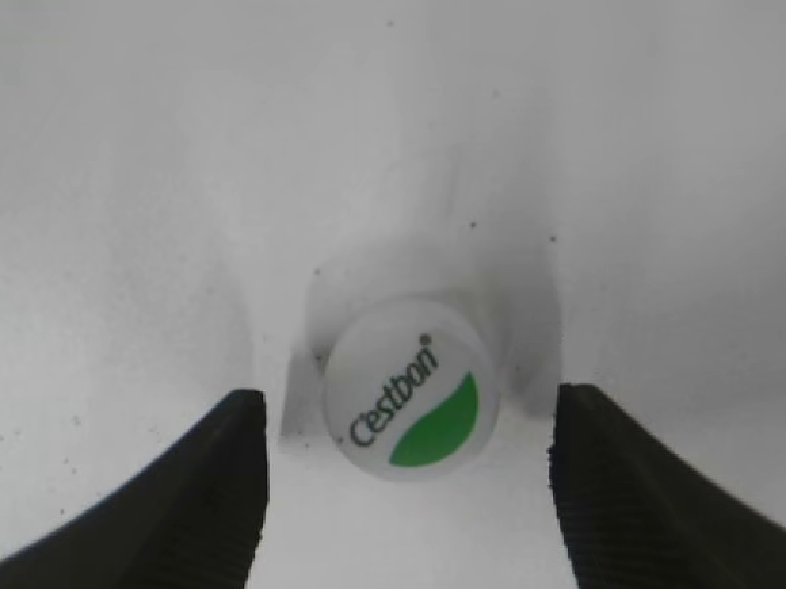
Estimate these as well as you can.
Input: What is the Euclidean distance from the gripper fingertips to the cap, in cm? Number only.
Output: 1.7
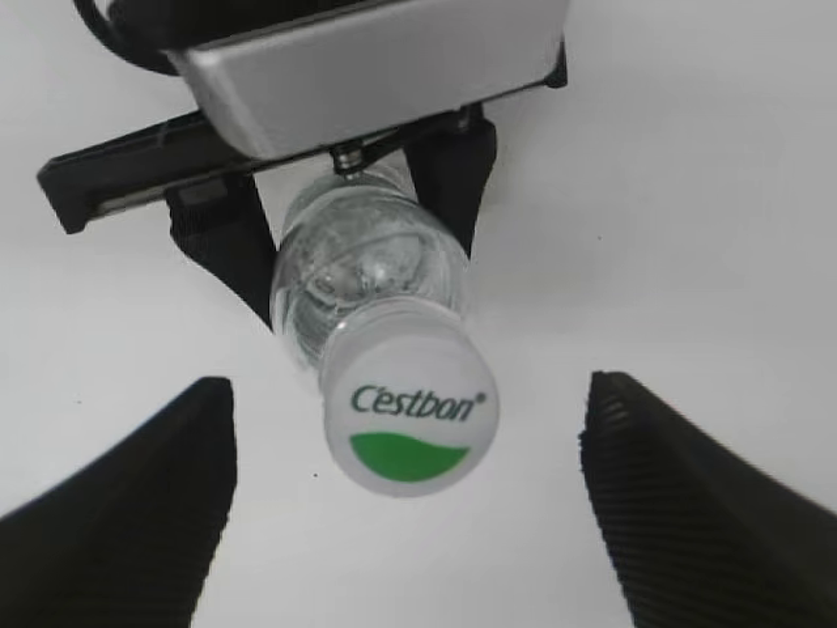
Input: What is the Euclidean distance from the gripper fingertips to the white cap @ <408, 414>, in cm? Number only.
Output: 1.1
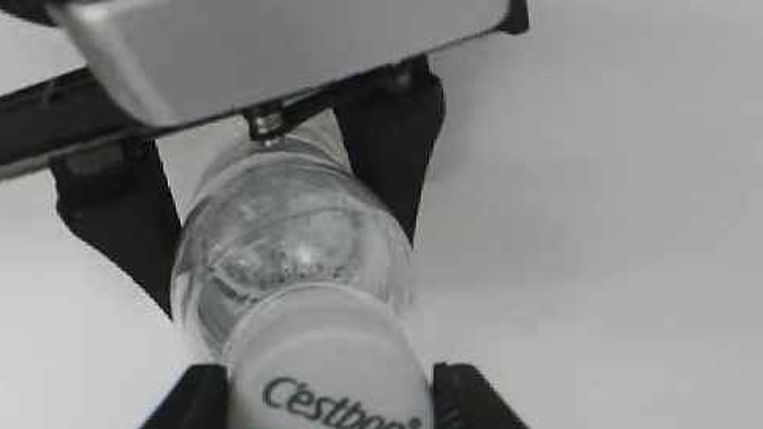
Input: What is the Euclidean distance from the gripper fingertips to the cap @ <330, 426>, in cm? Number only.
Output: 1.1
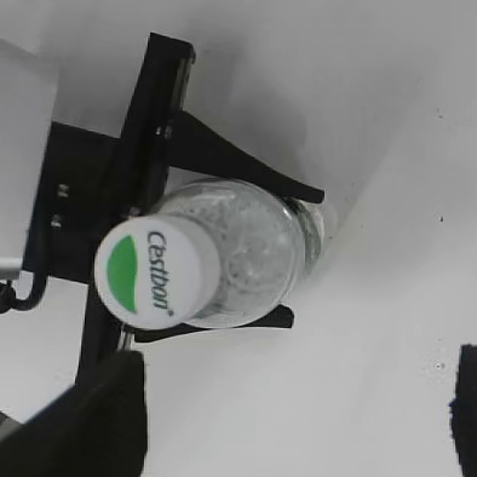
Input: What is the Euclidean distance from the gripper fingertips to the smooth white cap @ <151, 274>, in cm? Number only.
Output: 6.0
